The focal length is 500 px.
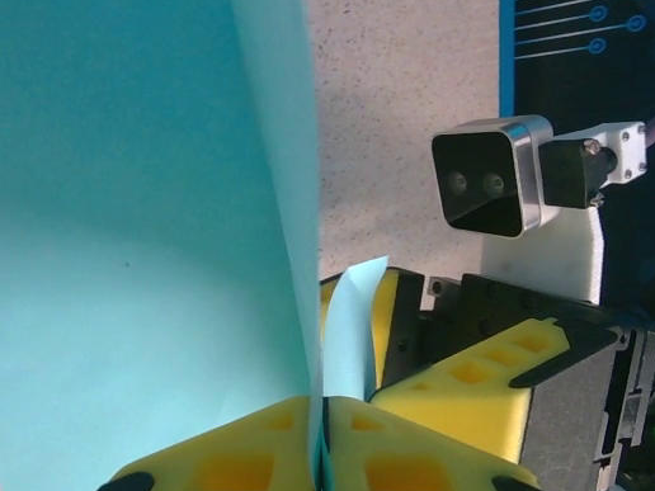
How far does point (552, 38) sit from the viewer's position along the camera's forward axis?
0.611 m

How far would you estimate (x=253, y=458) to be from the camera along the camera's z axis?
0.069 m

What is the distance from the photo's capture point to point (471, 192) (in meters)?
0.185

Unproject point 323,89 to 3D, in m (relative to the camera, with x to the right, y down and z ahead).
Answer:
(-0.003, -0.104, 0.329)

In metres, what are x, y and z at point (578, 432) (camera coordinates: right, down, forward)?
(0.068, 0.051, 0.135)

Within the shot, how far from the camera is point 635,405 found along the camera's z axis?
0.525 ft

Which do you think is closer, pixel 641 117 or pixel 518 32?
pixel 641 117

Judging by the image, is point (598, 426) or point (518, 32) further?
point (518, 32)

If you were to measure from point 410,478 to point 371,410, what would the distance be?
14 mm

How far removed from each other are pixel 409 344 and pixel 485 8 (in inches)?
18.60

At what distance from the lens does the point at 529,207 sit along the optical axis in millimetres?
172

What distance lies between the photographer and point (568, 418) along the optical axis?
132 mm

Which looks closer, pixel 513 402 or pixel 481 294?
pixel 513 402

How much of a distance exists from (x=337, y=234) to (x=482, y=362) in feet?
0.742

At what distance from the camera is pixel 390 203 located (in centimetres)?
41.0

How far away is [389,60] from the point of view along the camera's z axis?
392mm

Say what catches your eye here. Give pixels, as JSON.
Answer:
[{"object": "thin light-blue paper sheet", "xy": [99, 188]}]

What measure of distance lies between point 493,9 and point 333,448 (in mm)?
606
